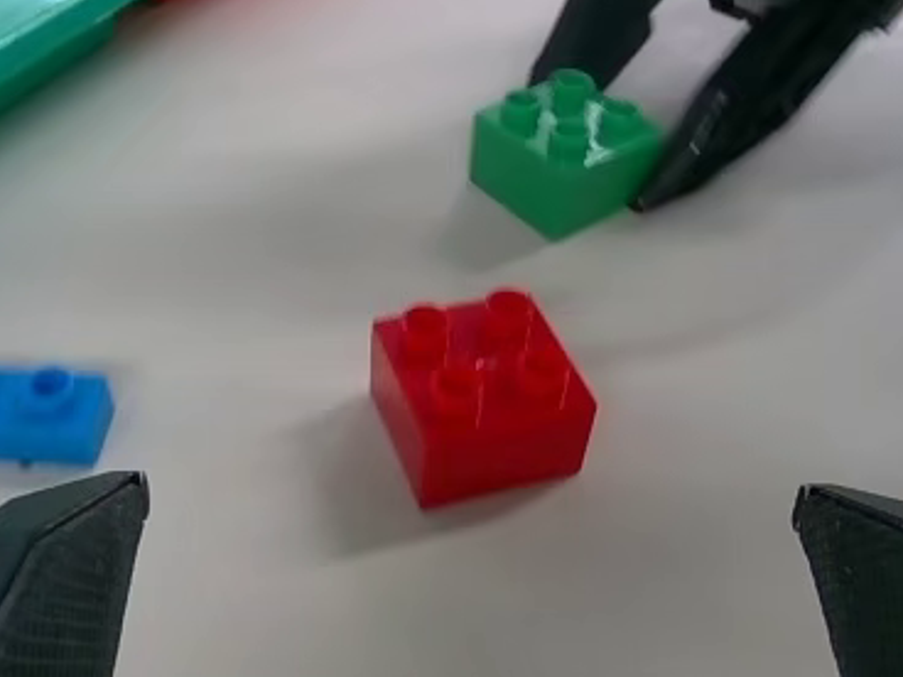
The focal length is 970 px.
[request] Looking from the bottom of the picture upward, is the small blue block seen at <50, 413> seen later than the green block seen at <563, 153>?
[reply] No
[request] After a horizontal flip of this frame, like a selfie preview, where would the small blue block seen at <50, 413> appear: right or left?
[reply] Right
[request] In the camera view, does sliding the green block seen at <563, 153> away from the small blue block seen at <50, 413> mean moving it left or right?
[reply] Right
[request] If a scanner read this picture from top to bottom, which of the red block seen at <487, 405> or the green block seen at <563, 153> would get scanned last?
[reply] The red block
